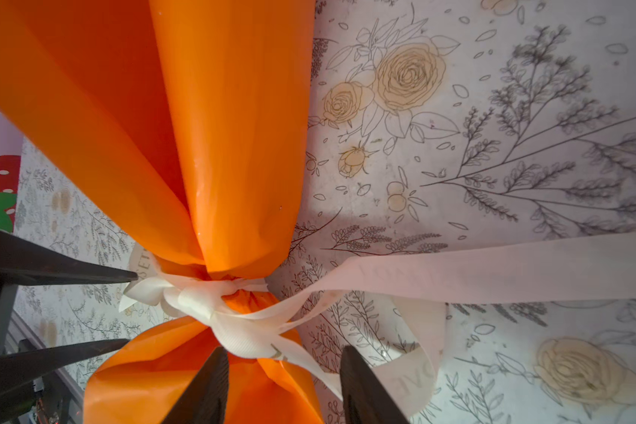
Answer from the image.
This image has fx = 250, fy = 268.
**Suppose the picture is mirrored top-to-bottom. Is the cream ribbon at (x=474, y=268) then to the left or right of the knot at (x=201, y=300)?**
right

**For 'the gripper does not have the knot at (x=201, y=300) on its ___ side' to be accurate in the camera view, which word goes in the blank, right or left?**
right

